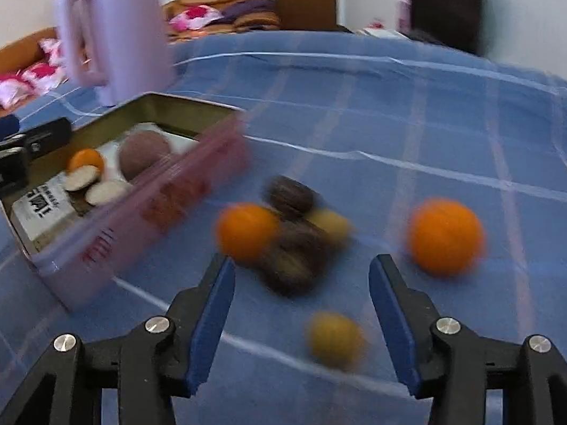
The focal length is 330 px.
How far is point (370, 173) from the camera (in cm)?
26.1
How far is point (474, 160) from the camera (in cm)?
27.3
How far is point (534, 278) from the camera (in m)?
0.16
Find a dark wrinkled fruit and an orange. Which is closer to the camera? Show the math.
Dark wrinkled fruit: pixel (291, 197), depth ≈ 19.9 cm
Orange: pixel (445, 234), depth ≈ 16.3 cm
Comparison: 16.3 < 19.9
Closer to the camera: orange
